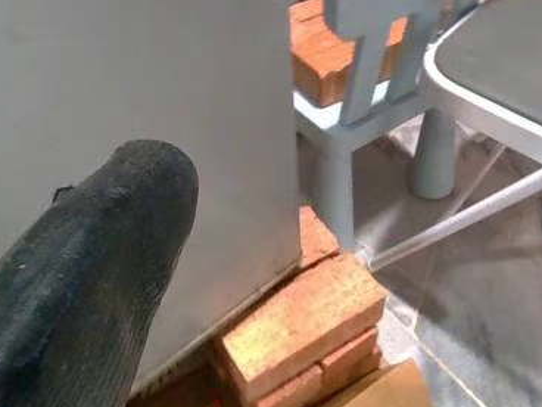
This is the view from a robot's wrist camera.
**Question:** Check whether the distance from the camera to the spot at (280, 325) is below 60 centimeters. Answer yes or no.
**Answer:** No.

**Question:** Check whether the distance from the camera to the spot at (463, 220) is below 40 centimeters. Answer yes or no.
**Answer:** No.

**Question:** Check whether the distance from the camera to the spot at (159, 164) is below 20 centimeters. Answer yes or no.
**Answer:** Yes.

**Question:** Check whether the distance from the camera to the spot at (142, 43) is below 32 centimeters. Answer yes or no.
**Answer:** No.

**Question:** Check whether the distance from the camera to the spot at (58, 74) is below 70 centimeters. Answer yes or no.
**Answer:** Yes.

